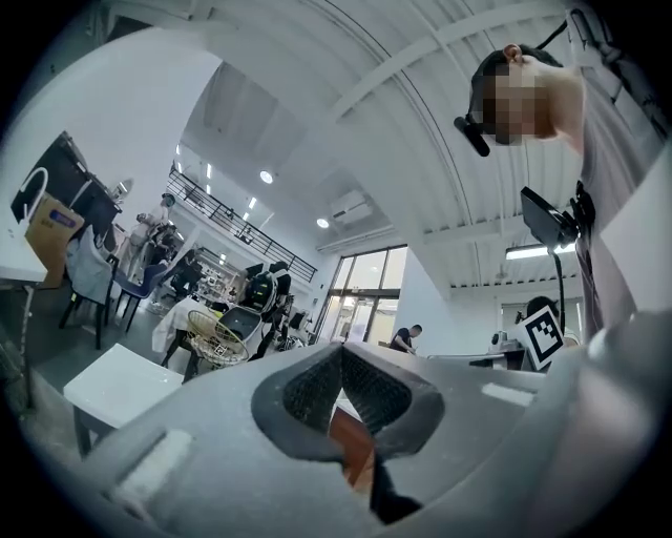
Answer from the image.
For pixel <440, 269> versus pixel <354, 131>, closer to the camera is pixel <354, 131>.
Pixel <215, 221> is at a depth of 5.12 m.
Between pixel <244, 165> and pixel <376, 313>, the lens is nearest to pixel <376, 313>.
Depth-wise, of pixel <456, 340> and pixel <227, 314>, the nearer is pixel <227, 314>.
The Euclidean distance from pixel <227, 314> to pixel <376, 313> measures 4.32 m.
